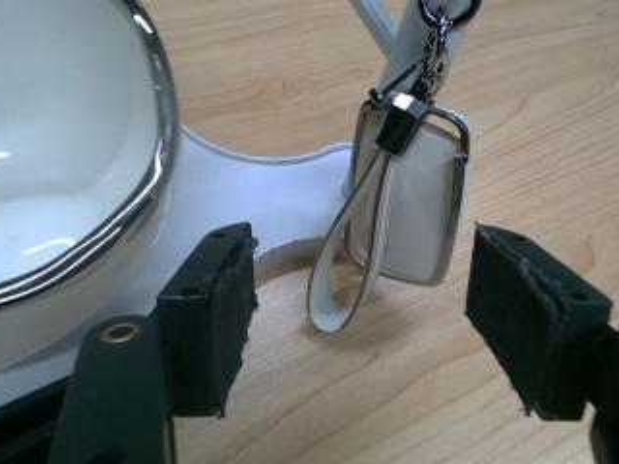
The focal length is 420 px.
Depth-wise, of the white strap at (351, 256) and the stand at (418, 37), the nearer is the stand.
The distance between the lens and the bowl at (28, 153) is 6.2 in.
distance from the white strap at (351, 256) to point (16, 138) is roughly 5.1 in
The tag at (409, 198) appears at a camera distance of 5.4 in.
